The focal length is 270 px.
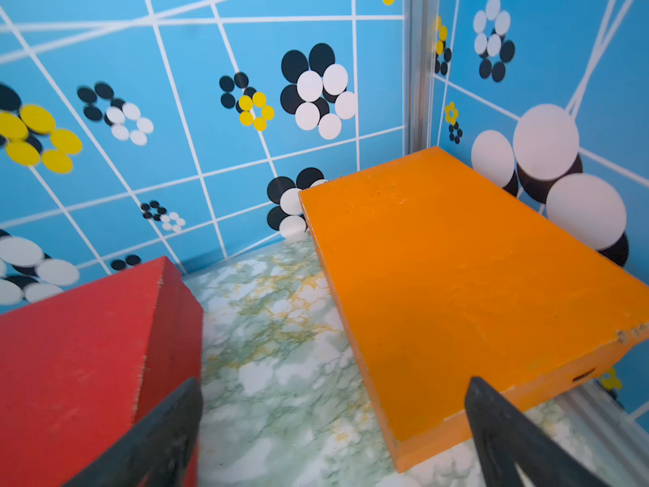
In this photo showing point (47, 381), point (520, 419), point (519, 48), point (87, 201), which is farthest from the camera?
point (87, 201)

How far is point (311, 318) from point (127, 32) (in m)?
0.42

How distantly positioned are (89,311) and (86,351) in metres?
0.06

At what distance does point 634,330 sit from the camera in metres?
0.21

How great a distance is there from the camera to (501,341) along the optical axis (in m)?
0.22

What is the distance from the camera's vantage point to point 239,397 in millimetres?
340

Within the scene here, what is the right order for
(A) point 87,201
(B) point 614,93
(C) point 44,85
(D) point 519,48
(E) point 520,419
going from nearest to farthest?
(E) point 520,419 → (B) point 614,93 → (D) point 519,48 → (C) point 44,85 → (A) point 87,201

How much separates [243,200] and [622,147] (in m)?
0.49

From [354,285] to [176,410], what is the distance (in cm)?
21.2

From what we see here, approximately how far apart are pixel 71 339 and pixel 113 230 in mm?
216

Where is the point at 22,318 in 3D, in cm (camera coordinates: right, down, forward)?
(-35.8, 8.3, 32.6)

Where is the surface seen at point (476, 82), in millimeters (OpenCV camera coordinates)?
(210, -207, 370)

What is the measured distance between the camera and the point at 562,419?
282 mm

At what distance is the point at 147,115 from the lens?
1.266 ft

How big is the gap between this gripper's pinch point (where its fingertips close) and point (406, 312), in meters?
0.17

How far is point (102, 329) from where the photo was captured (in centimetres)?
29.9

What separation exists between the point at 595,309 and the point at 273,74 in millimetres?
461

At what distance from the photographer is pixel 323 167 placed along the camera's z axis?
523mm

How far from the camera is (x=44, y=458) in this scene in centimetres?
21.7

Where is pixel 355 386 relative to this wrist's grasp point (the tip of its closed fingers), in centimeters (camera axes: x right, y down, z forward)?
(3.7, 11.2, 23.5)

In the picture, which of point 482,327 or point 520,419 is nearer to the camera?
point 520,419

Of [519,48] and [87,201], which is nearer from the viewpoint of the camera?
[519,48]

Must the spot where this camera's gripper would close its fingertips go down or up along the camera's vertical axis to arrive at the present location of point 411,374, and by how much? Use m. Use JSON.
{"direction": "down", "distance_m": 0.047}

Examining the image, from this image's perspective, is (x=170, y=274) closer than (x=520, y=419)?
No

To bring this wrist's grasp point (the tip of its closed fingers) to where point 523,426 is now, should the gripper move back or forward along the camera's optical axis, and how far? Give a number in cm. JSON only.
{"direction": "back", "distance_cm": 2.7}

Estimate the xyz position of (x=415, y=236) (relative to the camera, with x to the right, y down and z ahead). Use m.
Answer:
(0.106, -0.008, 0.317)

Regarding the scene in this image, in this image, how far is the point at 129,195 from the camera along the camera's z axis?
1.432ft
